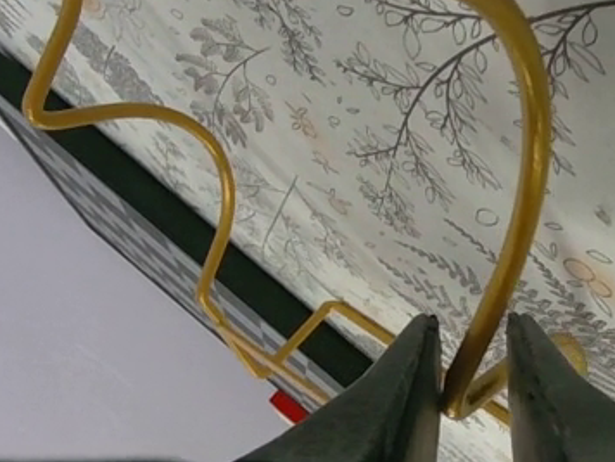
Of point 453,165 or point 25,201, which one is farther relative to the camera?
point 25,201

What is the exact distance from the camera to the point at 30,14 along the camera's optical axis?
36.2cm

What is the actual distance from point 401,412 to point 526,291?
0.115m

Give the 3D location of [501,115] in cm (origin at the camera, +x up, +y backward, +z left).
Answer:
(2.3, -14.2, -3.8)

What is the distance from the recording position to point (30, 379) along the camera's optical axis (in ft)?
3.026

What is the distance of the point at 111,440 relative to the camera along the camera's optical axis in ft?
3.077

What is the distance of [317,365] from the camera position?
0.419 meters

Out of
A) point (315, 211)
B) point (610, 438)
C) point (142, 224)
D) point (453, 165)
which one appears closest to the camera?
point (610, 438)

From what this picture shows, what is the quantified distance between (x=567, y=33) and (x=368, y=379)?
0.061 meters

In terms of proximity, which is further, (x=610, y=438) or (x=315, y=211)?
(x=315, y=211)

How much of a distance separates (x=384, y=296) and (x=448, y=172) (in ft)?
0.434

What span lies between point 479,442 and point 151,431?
2.087 feet

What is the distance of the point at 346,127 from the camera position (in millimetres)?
201

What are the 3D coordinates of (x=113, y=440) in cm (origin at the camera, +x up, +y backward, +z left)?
(-24.4, -93.9, 21.7)

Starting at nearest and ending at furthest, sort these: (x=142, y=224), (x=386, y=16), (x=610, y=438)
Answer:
(x=610, y=438) < (x=386, y=16) < (x=142, y=224)

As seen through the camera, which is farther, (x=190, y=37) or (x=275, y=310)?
(x=275, y=310)

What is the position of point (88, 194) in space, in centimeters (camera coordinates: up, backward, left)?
(2.4, -53.4, 13.8)

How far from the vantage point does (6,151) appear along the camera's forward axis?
93.5 centimetres

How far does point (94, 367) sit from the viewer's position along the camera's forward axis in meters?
0.939

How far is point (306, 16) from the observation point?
6.77 inches

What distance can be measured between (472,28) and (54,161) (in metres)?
0.452

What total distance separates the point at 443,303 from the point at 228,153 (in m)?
0.104

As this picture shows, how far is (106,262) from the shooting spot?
0.952m
